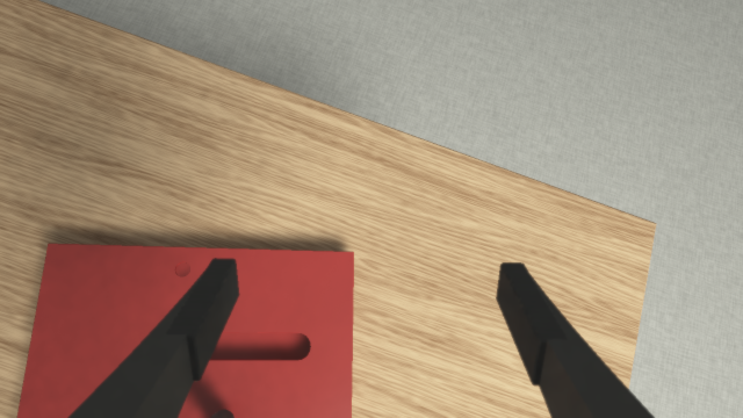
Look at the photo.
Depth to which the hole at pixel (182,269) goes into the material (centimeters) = 0.3 centimetres
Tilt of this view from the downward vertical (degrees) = 16°
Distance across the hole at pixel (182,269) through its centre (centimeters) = 1.1 centimetres
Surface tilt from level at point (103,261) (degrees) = 0°
